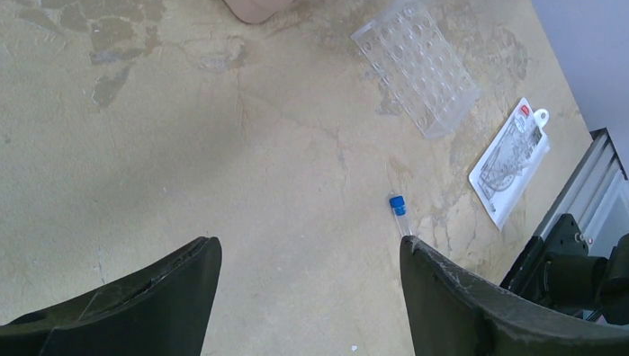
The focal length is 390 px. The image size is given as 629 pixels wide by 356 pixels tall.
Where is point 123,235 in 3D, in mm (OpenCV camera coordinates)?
(-123, 38, 254)

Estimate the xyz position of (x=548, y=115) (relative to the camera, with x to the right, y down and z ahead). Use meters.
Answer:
(0.331, -0.089, 0.532)

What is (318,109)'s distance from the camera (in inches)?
13.48

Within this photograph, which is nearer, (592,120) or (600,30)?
(600,30)

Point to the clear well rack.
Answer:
(417, 73)

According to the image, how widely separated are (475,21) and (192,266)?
1.602ft

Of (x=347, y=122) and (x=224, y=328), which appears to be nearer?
(x=224, y=328)

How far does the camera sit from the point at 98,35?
10.31 inches

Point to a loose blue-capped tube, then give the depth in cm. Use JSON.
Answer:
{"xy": [399, 212], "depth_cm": 36.4}

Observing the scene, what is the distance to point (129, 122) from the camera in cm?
26.4

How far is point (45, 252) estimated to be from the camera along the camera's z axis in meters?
0.232

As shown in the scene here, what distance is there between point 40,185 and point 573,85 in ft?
2.289

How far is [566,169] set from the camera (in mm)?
545

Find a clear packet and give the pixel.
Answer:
[510,160]

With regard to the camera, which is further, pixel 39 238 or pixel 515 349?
pixel 39 238

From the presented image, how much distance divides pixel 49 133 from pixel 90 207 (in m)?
0.051

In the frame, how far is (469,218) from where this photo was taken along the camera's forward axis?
424mm

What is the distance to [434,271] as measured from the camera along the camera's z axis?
10.3 cm

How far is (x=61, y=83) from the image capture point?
248 millimetres

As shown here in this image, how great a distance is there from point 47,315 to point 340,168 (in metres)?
0.283
